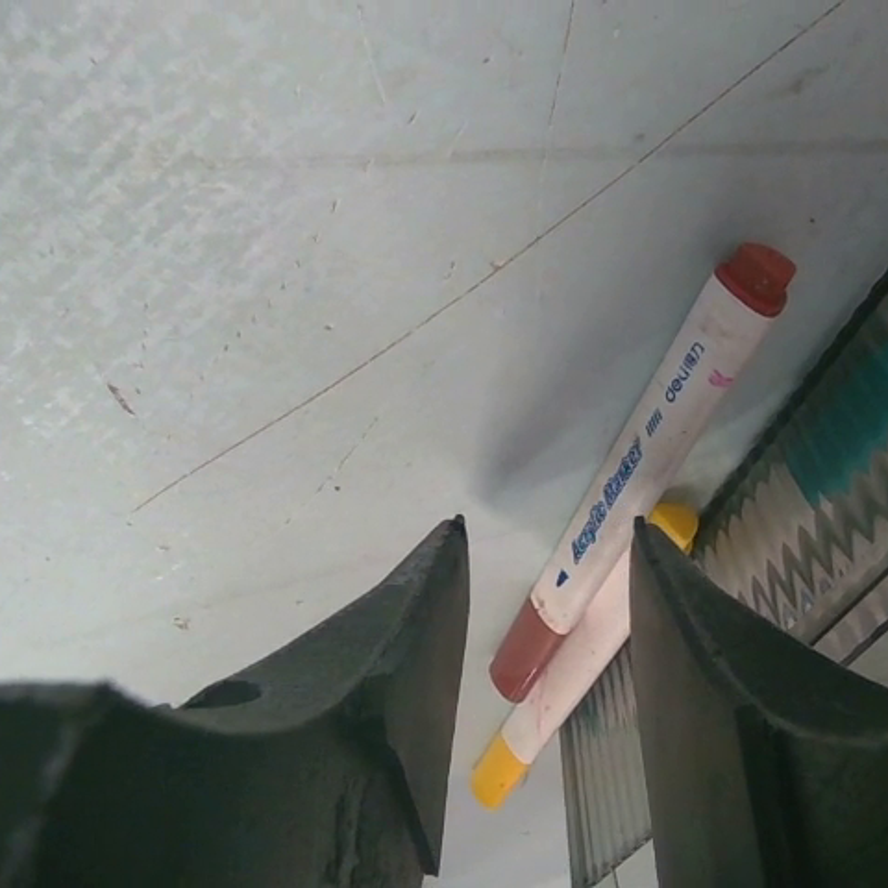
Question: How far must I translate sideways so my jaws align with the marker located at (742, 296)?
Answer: right 3.1 cm

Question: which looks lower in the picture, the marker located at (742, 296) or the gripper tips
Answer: the gripper tips

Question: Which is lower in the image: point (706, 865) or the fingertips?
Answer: point (706, 865)

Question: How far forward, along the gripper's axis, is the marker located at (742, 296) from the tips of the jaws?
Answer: 1.6 cm

